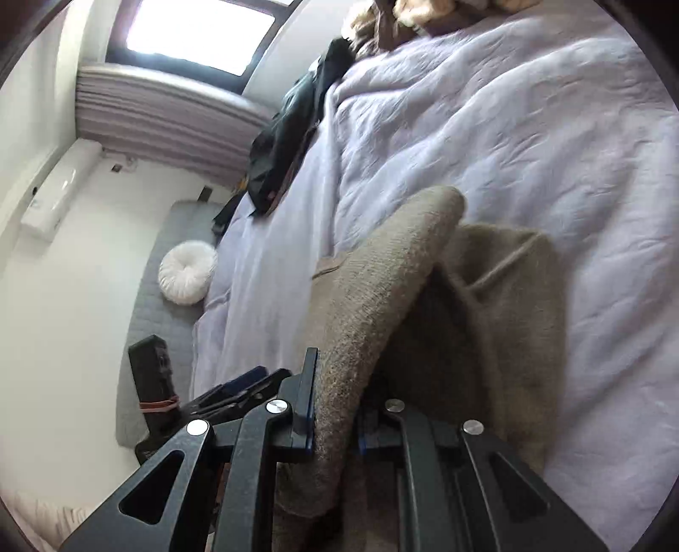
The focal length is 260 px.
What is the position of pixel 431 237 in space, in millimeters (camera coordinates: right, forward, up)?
(33, 85, 17)

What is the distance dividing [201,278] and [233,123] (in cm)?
107.2

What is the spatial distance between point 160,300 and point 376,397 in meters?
1.410

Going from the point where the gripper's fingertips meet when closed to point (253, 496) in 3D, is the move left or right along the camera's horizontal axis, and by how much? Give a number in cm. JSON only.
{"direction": "left", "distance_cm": 1.9}

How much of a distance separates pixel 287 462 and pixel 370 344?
46 millimetres

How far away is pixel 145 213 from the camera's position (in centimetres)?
137.9

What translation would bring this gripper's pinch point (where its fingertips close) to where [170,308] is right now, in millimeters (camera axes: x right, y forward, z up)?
(-856, 1033, -71)

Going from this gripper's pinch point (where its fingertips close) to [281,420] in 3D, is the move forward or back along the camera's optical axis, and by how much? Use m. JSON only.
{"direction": "back", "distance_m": 0.056}

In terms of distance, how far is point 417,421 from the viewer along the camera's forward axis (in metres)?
0.068

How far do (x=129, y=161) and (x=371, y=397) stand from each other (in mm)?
2287

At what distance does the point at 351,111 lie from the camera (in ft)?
1.323

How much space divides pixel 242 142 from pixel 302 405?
192.9 cm

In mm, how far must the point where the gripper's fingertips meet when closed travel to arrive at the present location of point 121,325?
1563

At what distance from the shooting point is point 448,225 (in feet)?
0.286

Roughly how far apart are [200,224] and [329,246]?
1.407 metres

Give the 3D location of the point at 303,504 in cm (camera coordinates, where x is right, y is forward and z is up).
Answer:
(-1.1, 6.8, -7.6)

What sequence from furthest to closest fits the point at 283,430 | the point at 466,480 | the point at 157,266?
the point at 157,266
the point at 283,430
the point at 466,480

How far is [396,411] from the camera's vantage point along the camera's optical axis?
7.4cm

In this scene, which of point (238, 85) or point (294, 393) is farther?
point (238, 85)

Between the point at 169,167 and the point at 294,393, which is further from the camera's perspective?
the point at 169,167

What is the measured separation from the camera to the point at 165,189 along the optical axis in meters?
1.516

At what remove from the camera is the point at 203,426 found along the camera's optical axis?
0.064m

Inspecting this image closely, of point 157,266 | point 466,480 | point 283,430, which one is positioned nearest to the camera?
point 466,480

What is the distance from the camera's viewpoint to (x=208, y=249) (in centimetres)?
125.4

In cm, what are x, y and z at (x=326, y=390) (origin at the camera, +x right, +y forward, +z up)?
(-0.3, 7.8, -3.2)

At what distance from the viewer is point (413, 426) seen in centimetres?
6.6

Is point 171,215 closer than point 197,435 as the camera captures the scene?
No
